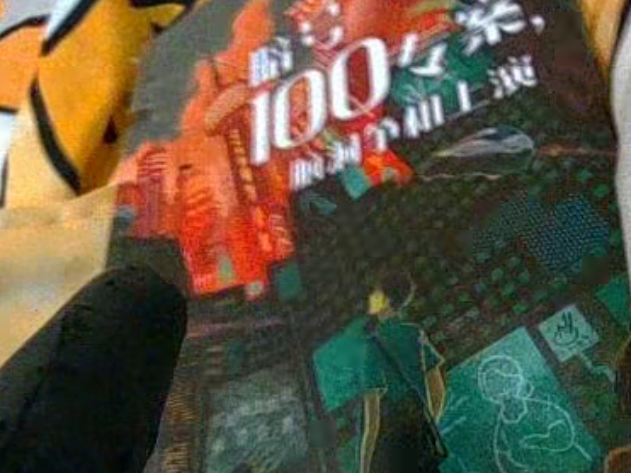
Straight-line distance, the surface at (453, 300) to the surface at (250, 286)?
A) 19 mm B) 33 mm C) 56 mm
C) 56 mm
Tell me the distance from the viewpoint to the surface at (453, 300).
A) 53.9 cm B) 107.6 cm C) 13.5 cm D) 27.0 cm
C) 13.5 cm
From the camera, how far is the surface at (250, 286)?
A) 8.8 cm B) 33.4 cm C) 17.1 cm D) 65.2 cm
C) 17.1 cm
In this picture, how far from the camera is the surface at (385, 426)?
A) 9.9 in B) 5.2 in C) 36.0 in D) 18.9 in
B) 5.2 in
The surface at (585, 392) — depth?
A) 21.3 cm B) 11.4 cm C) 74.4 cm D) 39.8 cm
B) 11.4 cm
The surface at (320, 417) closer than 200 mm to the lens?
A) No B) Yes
B) Yes
